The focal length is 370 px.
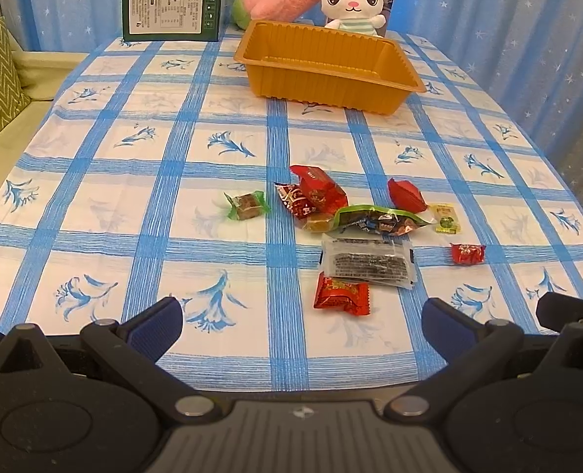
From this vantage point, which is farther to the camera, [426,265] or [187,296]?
[426,265]

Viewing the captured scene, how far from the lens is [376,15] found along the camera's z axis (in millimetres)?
615

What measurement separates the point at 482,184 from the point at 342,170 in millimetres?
199

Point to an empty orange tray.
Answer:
(330,70)

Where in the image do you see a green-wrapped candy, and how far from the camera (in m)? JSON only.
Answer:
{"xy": [245, 205], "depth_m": 0.349}

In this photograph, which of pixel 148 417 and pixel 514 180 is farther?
pixel 514 180

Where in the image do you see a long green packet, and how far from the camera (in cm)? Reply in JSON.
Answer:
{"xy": [378, 220], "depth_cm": 34.6}

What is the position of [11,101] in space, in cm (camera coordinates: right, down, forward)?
(-96.6, -44.0, 92.1)

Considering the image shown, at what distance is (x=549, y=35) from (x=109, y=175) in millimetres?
1166

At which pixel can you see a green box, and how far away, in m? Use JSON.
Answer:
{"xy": [175, 7], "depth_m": 0.582}

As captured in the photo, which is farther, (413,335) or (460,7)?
(460,7)

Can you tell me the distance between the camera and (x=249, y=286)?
309mm

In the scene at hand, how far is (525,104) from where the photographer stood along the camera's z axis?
953 millimetres

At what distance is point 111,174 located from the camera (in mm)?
374

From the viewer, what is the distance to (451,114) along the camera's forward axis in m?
0.566

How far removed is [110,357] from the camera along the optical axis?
0.076m

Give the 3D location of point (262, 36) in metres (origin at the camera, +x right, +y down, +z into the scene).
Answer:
(-0.053, -0.351, 0.579)

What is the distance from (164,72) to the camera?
538 mm

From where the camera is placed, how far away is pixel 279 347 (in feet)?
0.904

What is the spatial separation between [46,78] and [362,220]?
1.261 meters

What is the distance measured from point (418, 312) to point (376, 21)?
1.906 feet
